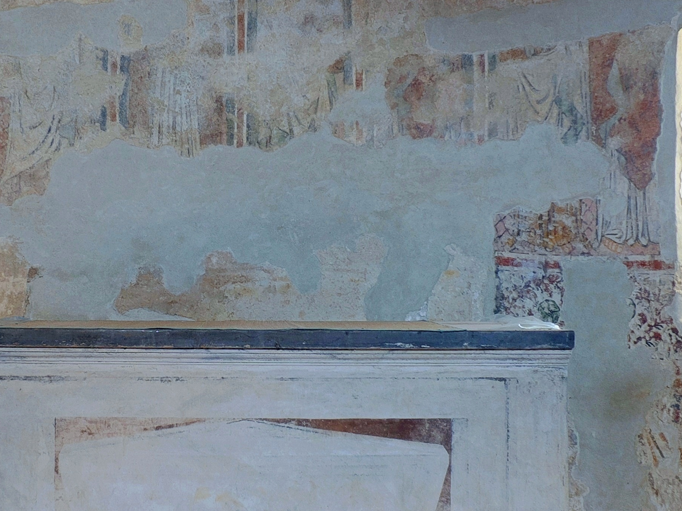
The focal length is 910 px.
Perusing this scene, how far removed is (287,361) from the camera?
164 inches

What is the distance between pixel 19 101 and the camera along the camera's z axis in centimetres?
647

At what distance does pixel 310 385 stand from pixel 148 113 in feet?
11.2

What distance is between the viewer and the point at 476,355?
4.26 meters

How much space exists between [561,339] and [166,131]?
3.72 meters

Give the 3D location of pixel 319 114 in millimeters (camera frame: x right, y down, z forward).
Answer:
(-182, -1098, 7080)

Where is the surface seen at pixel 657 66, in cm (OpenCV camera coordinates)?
(211, -128, 643)

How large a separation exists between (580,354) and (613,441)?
62cm

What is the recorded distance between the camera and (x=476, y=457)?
425 centimetres

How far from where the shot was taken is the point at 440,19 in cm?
711

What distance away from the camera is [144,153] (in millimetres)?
6795

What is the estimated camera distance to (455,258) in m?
6.97

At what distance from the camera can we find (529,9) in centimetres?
692

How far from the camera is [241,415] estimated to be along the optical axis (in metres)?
4.12

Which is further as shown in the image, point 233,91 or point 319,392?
point 233,91

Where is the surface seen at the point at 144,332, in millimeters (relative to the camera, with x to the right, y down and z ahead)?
(-884, 345, 4011)

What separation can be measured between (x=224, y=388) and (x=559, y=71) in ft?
12.8

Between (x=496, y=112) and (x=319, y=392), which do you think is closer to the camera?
(x=319, y=392)

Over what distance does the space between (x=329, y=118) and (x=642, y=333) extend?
2723 mm

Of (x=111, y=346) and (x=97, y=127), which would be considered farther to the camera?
(x=97, y=127)

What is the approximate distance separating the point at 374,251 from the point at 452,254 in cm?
58
